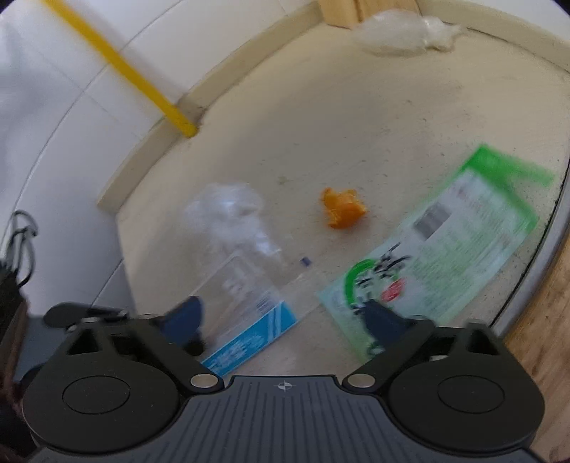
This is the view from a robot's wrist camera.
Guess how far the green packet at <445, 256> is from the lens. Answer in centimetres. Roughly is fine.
I'd estimate 17 centimeters.
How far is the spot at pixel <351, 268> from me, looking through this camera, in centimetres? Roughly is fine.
20 centimeters.
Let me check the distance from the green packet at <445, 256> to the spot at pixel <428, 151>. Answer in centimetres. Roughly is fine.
My estimate is 10 centimeters.
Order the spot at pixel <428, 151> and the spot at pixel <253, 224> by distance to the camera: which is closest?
That's the spot at pixel <428, 151>.
